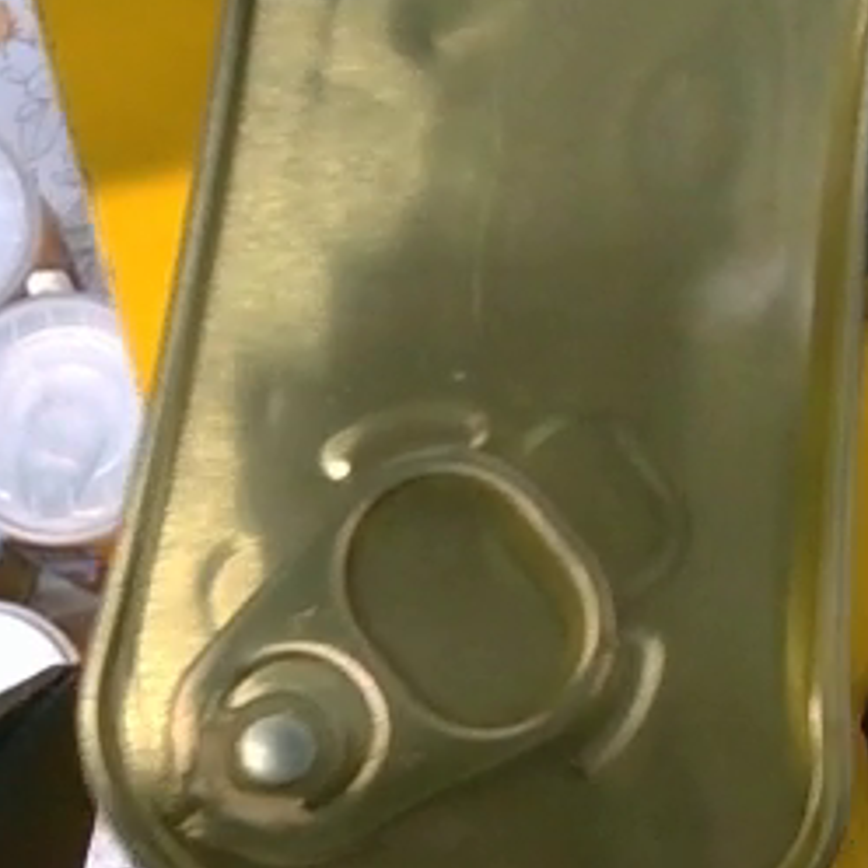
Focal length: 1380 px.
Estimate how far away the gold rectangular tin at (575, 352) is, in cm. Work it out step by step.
True size ≈ 5.1 cm
Edges: (180, 302), (854, 388)
Size in the image = sqrt((854 - 180)^2 + (388 - 302)^2) = 679 px
Depth = focal length * true size / size in the image = 1380 * 5.1 / 679 = 10.4 cm
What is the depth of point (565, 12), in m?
0.106
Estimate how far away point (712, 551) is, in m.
0.101
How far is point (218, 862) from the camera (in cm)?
9.3
